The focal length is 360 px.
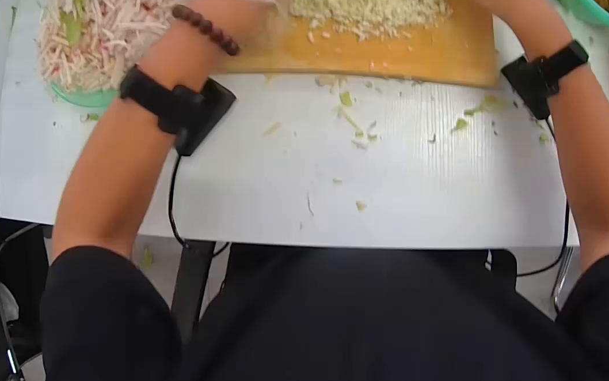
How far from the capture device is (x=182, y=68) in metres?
0.235

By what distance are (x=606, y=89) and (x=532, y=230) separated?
228 millimetres

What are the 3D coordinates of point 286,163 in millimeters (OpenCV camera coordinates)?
(-19, -28, 368)

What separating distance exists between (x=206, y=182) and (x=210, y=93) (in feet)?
0.381

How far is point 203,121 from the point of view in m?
0.303

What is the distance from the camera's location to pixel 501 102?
34.3 centimetres

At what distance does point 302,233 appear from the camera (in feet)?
1.229

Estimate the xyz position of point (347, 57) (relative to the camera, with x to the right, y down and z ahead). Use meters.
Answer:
(0.042, -0.134, 0.336)

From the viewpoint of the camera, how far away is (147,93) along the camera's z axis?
0.234 metres

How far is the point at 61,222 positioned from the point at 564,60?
44.4 centimetres

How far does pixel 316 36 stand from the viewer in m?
0.335

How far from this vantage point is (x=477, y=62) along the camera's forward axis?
1.078 ft

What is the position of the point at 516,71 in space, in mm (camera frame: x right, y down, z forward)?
(219, -125, 305)

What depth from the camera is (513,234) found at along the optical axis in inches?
14.10

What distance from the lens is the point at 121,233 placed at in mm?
255

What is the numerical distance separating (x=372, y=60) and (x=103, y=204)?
0.276m
